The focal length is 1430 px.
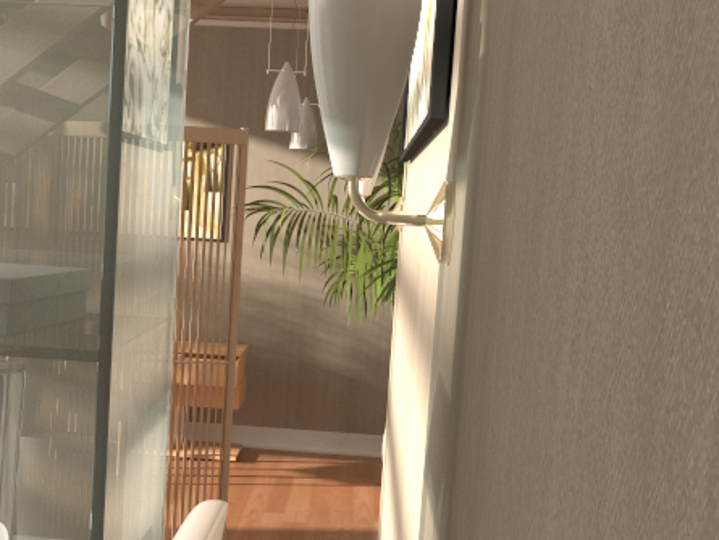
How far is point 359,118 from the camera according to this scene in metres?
1.39

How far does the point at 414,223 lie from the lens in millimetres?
1424

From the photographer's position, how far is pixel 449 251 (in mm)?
1399

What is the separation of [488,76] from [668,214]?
695 mm

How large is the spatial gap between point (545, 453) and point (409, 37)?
2.73 ft

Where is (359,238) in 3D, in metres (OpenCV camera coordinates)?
(0.00, -0.15, 7.19)

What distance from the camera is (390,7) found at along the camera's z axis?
137cm

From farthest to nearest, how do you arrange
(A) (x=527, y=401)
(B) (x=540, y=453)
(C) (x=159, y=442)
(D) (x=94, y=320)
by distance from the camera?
(C) (x=159, y=442)
(D) (x=94, y=320)
(A) (x=527, y=401)
(B) (x=540, y=453)

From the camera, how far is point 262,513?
21.2 ft

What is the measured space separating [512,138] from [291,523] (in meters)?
5.60

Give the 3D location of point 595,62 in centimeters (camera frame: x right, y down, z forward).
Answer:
(9, -8, 56)

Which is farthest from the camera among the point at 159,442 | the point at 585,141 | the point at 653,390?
the point at 159,442

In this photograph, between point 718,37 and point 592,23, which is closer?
point 718,37

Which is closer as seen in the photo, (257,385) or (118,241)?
(118,241)

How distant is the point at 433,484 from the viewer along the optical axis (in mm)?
1402

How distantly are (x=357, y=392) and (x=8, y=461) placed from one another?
7.16 metres

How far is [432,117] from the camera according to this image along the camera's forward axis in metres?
1.62

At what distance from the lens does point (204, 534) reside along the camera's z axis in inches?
111

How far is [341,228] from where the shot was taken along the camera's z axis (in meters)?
7.75

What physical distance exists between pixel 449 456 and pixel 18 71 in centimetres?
47

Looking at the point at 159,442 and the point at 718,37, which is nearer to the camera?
the point at 718,37

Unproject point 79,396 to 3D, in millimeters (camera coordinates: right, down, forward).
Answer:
(-214, 97, 1084)
